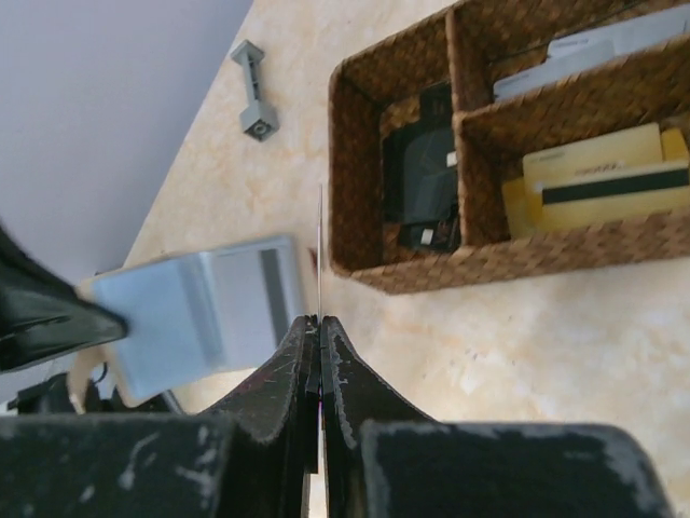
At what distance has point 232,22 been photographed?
2.290 feet

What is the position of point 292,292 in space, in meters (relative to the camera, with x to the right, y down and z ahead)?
(-0.038, 0.024, 0.333)

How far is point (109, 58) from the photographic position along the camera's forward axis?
2.041 ft

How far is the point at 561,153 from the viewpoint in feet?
1.112

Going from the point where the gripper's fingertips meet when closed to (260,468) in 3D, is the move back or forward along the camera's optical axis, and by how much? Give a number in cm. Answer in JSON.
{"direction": "back", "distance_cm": 10.6}

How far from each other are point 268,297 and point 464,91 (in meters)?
0.201

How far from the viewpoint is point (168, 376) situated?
316mm

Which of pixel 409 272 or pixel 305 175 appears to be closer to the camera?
pixel 409 272

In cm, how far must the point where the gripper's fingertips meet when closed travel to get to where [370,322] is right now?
27.0

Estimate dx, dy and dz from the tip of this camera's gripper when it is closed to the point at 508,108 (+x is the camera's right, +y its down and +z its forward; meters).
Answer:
(0.113, -0.118, 0.152)

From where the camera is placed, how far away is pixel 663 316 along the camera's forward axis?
287mm

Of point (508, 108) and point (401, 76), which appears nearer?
point (508, 108)

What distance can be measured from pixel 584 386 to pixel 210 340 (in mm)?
252

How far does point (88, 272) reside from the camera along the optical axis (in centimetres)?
75.1

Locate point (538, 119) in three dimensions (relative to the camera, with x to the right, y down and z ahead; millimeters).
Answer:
(128, -92, 311)

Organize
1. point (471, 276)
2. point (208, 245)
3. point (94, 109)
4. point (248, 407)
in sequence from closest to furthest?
point (248, 407)
point (471, 276)
point (208, 245)
point (94, 109)

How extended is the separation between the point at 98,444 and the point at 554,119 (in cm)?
33.7

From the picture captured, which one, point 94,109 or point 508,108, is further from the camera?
point 94,109

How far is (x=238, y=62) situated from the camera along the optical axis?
59.9cm

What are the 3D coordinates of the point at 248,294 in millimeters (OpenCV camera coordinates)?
(-68, 25, 327)

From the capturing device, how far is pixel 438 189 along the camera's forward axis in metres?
0.387

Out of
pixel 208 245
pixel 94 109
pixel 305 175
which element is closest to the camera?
pixel 305 175

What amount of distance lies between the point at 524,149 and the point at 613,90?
7.5 centimetres

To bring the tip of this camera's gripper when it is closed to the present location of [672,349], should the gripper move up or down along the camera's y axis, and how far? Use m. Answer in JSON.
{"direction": "down", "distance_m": 0.032}

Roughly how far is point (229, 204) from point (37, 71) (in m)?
0.300

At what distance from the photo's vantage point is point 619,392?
291 mm

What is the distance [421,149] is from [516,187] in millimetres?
91
